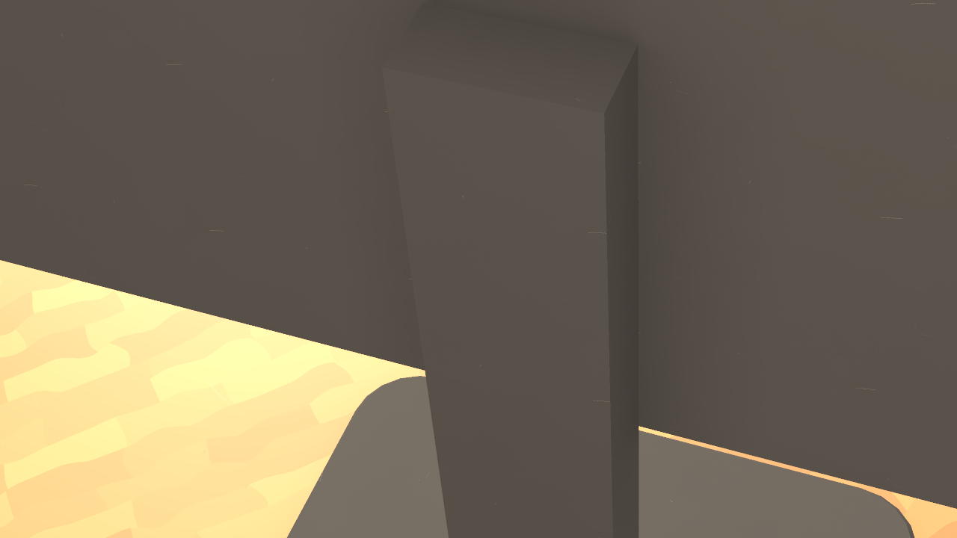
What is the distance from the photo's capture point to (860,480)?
1.645 feet

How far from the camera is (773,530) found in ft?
2.093

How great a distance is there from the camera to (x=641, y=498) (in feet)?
2.137

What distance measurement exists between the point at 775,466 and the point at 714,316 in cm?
20.0

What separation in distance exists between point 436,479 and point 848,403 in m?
0.222

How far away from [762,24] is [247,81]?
5.89 inches

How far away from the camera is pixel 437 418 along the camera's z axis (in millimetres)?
510

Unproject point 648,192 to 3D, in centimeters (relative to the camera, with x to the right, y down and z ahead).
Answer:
(4.3, -2.0, 44.9)

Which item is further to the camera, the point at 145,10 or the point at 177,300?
the point at 177,300

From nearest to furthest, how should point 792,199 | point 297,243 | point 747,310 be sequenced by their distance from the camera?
point 792,199 → point 747,310 → point 297,243

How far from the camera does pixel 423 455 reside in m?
0.672

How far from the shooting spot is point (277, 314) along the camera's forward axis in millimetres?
550

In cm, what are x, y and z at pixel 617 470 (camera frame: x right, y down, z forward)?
(4.0, 5.8, 50.4)

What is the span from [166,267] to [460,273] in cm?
13.4

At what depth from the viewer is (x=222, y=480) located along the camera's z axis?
0.683m

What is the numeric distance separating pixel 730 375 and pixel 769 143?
0.297 ft

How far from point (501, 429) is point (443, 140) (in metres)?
0.111

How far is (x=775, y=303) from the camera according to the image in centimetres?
46.1

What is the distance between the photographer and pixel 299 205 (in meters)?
0.506

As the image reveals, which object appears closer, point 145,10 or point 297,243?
point 145,10

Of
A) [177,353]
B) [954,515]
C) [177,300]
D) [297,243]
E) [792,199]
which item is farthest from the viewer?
[177,353]

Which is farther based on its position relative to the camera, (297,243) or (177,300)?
(177,300)

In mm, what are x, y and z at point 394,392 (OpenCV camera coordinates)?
(-33, 49, 694)
